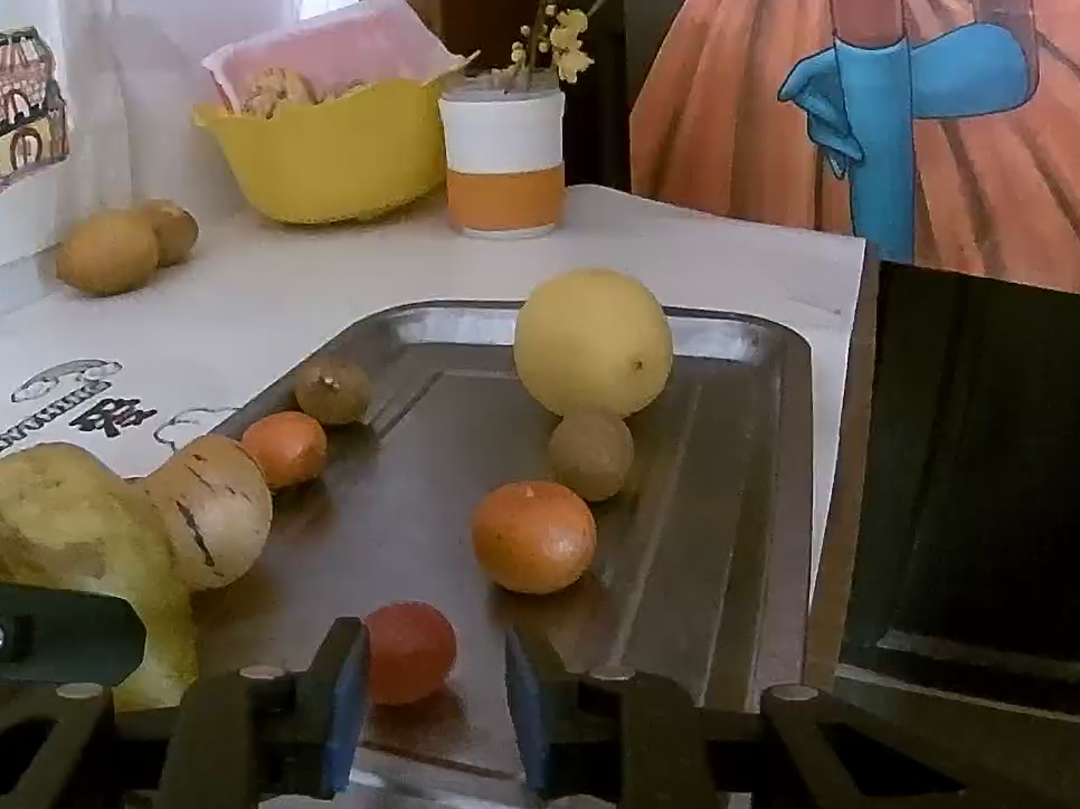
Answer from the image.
Prompt: Dragging both straight at the camera, does the smooth round yellow fruit at (593, 342) reach it before the small red fruit at (408, 653)?
Response: no

Prompt: If the yellow bowl at (335, 161) were pushed sideways toward the image's nearest edge, would it go right or left?
Response: left

Prompt: If x increases rightward in the image, is the image x of the small red fruit at (408, 653) minus the image x of the smooth round yellow fruit at (593, 342) positive or negative?
Response: negative

Prompt: Suppose the small red fruit at (408, 653) stays put and the smooth round yellow fruit at (593, 342) is blown away from it. Would the smooth round yellow fruit at (593, 342) drift to the right in the photo?
Response: yes

Prompt: At a constant speed, which of the orange tangerine at (533, 538) or the white-and-orange cup at (503, 172) would the camera reach later if heading straight for it?
Response: the white-and-orange cup

